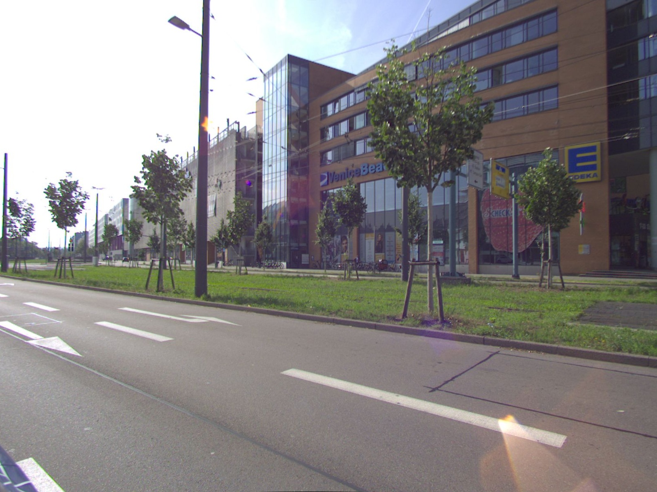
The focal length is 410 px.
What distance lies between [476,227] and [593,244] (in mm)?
9320

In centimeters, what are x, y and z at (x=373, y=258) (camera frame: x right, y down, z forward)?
(530, 142, 4816)

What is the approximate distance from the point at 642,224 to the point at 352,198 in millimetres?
28127

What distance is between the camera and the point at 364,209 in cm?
2496

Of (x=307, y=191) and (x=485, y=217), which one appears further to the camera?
(x=307, y=191)

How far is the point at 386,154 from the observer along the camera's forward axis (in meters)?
8.24

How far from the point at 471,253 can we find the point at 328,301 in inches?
1127

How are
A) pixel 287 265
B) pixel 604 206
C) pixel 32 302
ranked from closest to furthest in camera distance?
pixel 32 302, pixel 604 206, pixel 287 265

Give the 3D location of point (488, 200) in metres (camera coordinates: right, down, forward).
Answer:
(14.81, -4.12, 38.51)

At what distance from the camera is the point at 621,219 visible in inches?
1422

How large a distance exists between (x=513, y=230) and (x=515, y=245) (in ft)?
23.9

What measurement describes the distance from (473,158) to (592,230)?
30404 mm

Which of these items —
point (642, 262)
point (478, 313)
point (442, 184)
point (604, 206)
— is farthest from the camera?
point (642, 262)

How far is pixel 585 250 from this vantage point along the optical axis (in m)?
33.2

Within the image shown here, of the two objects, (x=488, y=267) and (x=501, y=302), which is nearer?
(x=501, y=302)

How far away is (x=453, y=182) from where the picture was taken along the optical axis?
8.38m

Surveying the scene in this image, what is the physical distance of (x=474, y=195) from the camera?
3912 centimetres

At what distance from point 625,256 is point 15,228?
4969cm

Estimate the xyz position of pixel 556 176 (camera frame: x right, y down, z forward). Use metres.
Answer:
(9.86, -2.95, 18.11)

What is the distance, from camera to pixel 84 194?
944 inches

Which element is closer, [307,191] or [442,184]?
[442,184]

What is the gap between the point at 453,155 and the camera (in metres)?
8.06

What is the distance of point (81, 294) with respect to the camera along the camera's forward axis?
15462 millimetres
